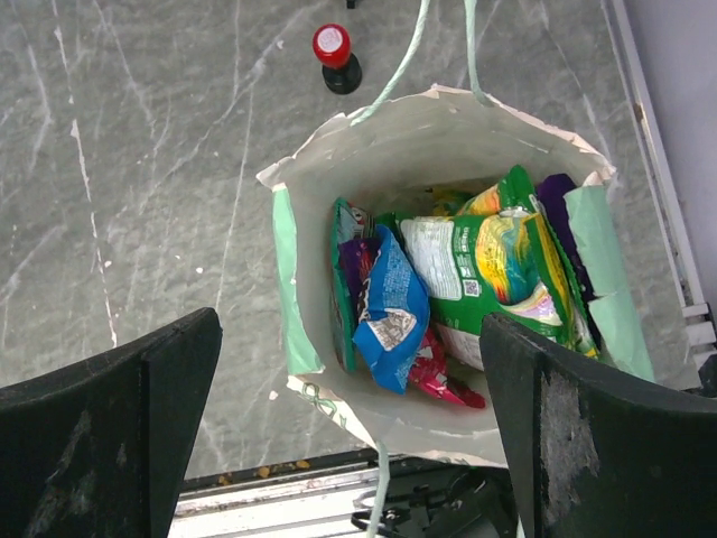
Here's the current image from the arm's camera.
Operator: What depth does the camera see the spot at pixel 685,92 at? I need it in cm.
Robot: Around 42.7 cm.
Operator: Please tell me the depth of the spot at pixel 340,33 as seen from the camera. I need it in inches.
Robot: Around 15.9 in.
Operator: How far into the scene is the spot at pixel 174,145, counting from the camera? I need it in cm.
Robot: Around 49.8 cm.
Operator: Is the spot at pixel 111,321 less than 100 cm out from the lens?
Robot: Yes.
